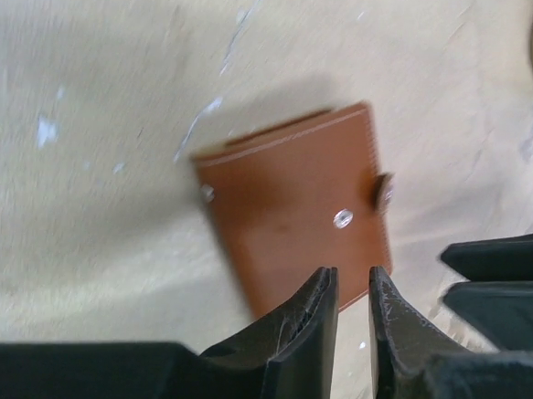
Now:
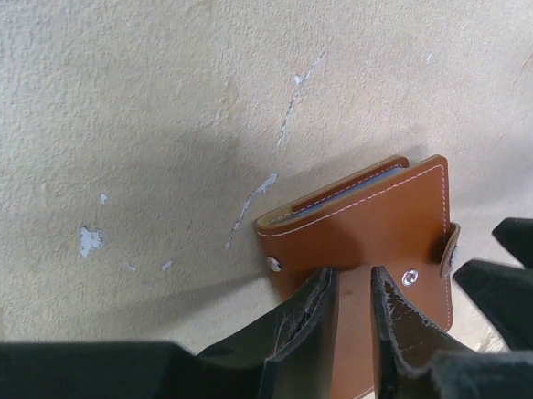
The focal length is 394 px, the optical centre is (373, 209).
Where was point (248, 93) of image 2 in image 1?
[194, 20]
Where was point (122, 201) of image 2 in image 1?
[78, 99]
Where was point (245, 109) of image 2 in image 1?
[192, 34]
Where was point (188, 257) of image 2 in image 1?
[139, 164]
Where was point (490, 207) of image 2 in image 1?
[427, 165]
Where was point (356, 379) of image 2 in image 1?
hidden
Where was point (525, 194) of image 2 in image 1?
[463, 160]
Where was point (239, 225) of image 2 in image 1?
[187, 141]
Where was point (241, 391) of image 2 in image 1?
on the gripper
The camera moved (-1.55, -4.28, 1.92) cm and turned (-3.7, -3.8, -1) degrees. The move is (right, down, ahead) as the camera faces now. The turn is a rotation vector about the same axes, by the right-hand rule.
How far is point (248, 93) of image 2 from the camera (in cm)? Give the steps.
Match in image 1: (194, 20)
Lens distortion: small
Without the rotation = (194, 20) rotated by (3.7, 3.8, 1) degrees = (223, -9)
Parallax in y = -9 - 93 = -102 px
Pixels from centre = -9 - 209 = -218 px
Depth = (focal length × move down - pixels from centre × move ahead) / parallax = (394 × (-4.28) - (-218) × 1.92) / (-102) = (-1686.32 - (-418.56)) / (-102) = -1267.76 / (-102) = 12.4 cm
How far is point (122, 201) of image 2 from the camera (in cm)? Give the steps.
Match in image 1: (78, 99)
Lens distortion: small
Without the rotation = (78, 99) rotated by (3.7, 3.8, 1) degrees = (114, 72)
Parallax in y = 72 - 201 = -129 px
Pixels from centre = 72 - 209 = -137 px
Depth = (focal length × move down - pixels from centre × move ahead) / parallax = (394 × (-4.28) - (-137) × 1.92) / (-129) = (-1686.32 - (-263.04)) / (-129) = -1423.28 / (-129) = 11.0 cm
